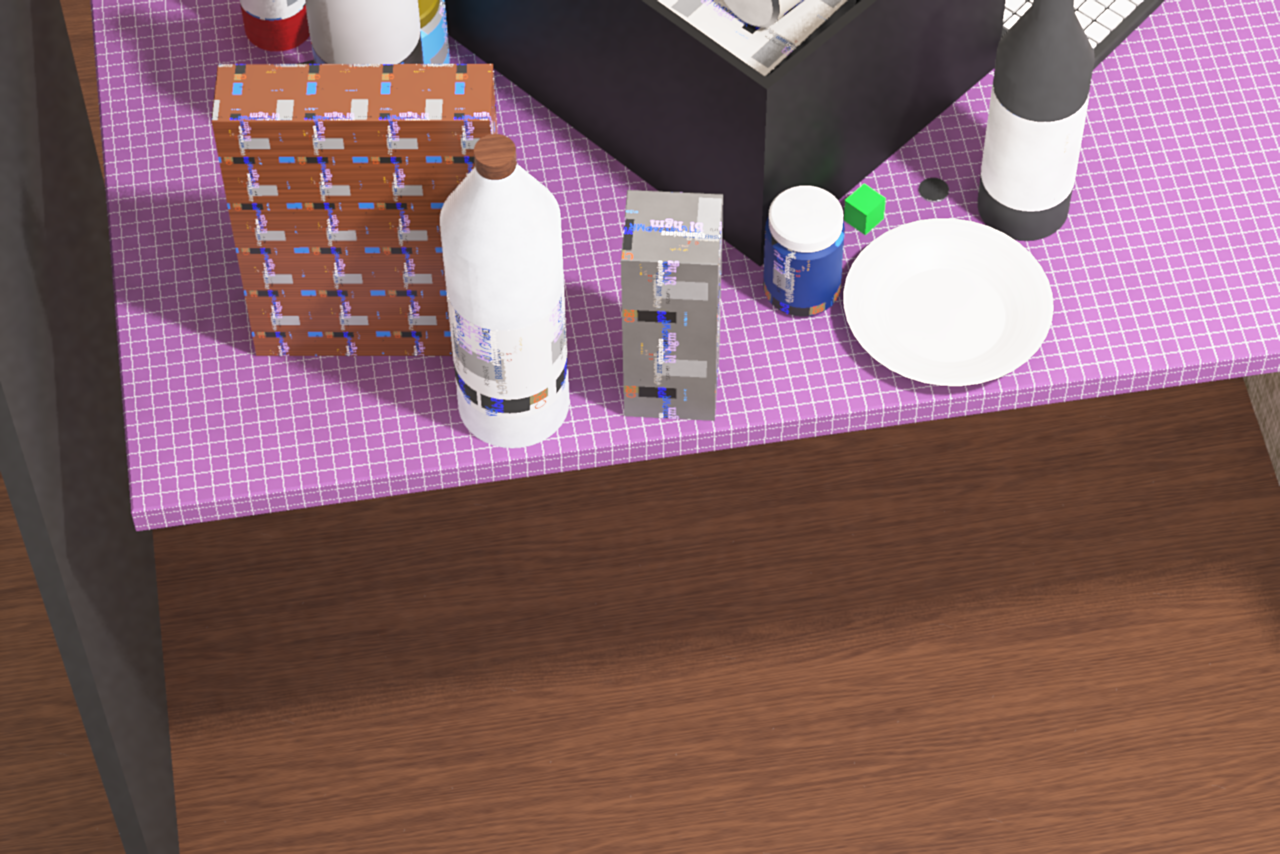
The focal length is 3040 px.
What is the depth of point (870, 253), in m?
2.466
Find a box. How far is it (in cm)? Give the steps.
Pixel: (671, 304)
Opposite edges: (622, 304), (720, 306)
Size in the image = sqrt((720 - 622)^2 + (306 - 304)^2) = 98 px
Real size ≈ 7.4 cm
Depth = focal length * real size / size in the image = 3040 * 7.4 / 98 = 229.6 cm
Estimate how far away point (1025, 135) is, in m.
2.391
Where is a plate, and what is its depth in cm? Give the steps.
Pixel: (948, 302)
Opposite edges: (844, 302), (1052, 302)
Size in the image = 1052 - 844 = 208 px
Real size ≈ 16.7 cm
Depth = focal length * real size / size in the image = 3040 * 16.7 / 208 = 244.1 cm
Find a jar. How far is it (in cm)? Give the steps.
Pixel: (803, 251)
Opposite edges: (801, 315), (806, 186)
Size in the image = sqrt((806 - 801)^2 + (315 - 186)^2) = 129 px
Real size ≈ 10.8 cm
Depth = focal length * real size / size in the image = 3040 * 10.8 / 129 = 254.5 cm
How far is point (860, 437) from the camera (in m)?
3.413
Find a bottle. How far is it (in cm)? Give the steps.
Pixel: (506, 299)
Opposite edges: (447, 295), (563, 285)
Size in the image = sqrt((563 - 447)^2 + (295 - 285)^2) = 116 px
Real size ≈ 8.7 cm
Depth = focal length * real size / size in the image = 3040 * 8.7 / 116 = 228.0 cm
